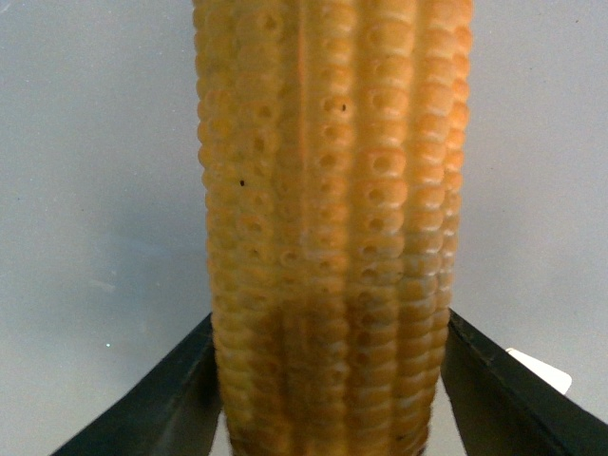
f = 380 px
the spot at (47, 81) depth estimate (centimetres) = 10.7
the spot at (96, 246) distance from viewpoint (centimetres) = 11.6
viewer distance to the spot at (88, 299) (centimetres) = 11.8
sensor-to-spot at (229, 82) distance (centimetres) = 6.0
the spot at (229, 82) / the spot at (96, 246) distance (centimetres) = 8.1
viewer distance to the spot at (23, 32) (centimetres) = 10.4
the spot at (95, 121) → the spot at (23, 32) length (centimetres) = 2.9
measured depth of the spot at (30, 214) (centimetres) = 11.3
